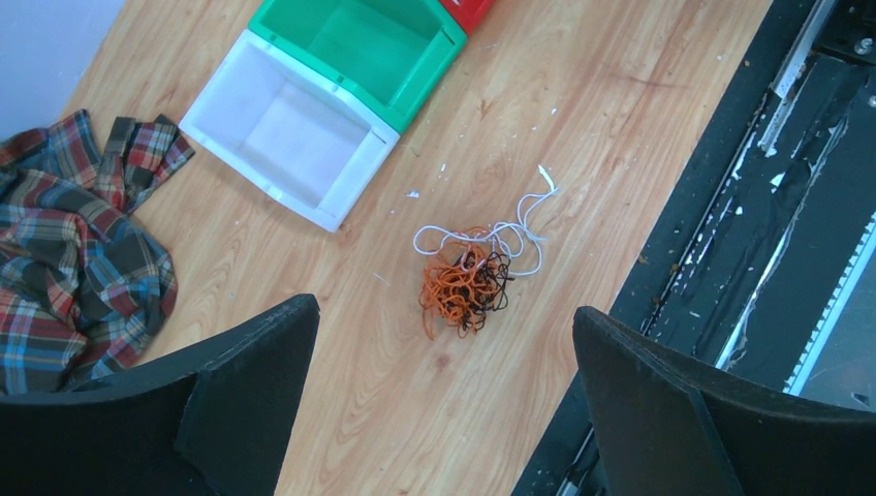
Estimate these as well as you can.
L/R of the green bin at column 381, row 45 w.r.t. gripper = Left
the white plastic bin at column 278, row 121 distance (gripper tips) = 17.2 inches
gripper approach distance the green bin at column 381, row 45 = 16.2 inches
